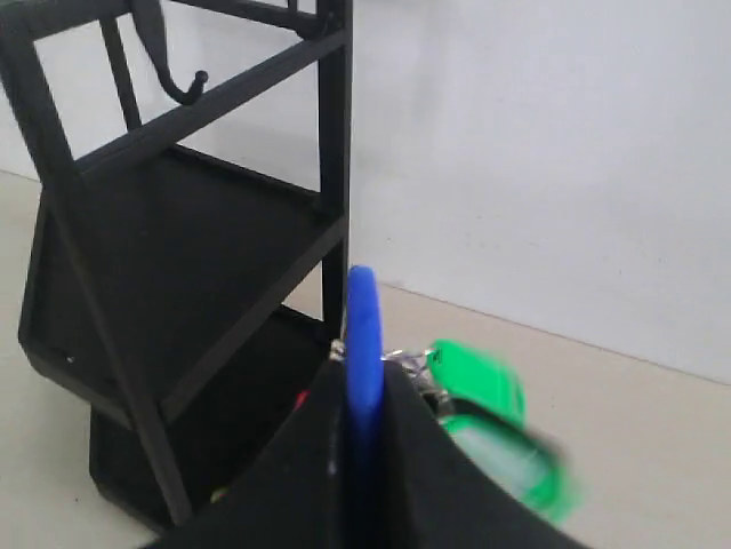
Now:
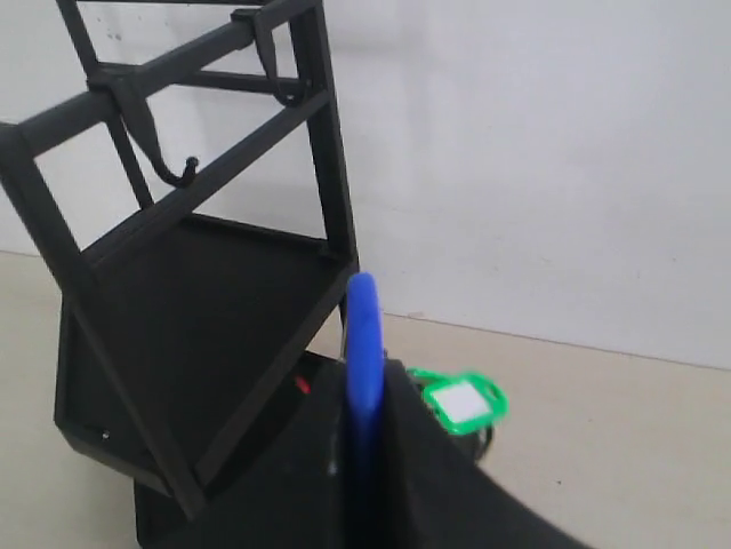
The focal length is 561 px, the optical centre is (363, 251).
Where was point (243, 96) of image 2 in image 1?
[250, 31]
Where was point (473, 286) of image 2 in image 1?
[457, 261]
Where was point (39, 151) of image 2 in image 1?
[40, 35]
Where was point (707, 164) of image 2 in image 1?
[711, 168]
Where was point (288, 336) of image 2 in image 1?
[267, 286]
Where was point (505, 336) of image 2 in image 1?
[480, 315]
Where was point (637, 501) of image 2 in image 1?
[589, 489]
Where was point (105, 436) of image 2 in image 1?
[70, 360]
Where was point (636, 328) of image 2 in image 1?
[611, 323]
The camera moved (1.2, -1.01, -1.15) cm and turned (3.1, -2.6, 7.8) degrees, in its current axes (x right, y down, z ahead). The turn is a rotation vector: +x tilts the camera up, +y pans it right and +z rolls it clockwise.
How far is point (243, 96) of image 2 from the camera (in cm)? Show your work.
Same point in image 1: (250, 31)
Lens distortion: small
With the camera's turn undone = (250, 31) rotated by (-3.1, 2.6, -7.8) degrees = (252, 82)
Disparity in y = 82 − 96 = -14 px
Pixels from centre = 82 − 251 = -169 px
Depth = (focal length × move down − pixels from centre × move ahead) ÷ disparity = (561 × (-1.01) − (-169) × (-1.15)) ÷ (-14) = (-566.61 − 194.35) ÷ (-14) = -760.96 ÷ (-14) = 54.4 cm
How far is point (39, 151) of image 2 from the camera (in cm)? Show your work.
Same point in image 1: (40, 35)
Lens distortion: small
With the camera's turn undone = (40, 35) rotated by (-3.1, 2.6, -7.8) degrees = (55, 116)
Disparity in y = 116 − 151 = -35 px
Pixels from centre = 116 − 251 = -135 px
Depth = (focal length × move down − pixels from centre × move ahead) ÷ disparity = (561 × (-1.01) − (-135) × (-1.15)) ÷ (-35) = (-566.61 − 155.25) ÷ (-35) = -721.86 ÷ (-35) = 20.6 cm
